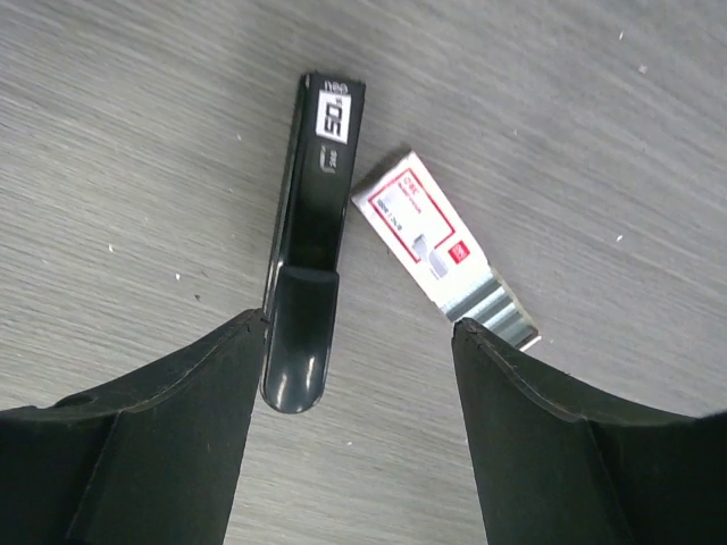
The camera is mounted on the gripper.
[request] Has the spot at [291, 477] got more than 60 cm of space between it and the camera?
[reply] no
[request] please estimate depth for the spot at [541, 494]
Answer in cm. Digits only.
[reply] 7.7
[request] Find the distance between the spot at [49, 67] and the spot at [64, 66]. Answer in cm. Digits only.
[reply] 0.6
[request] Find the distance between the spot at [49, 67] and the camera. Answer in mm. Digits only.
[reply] 195
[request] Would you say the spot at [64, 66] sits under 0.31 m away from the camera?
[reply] yes
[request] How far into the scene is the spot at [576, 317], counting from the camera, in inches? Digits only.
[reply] 10.7
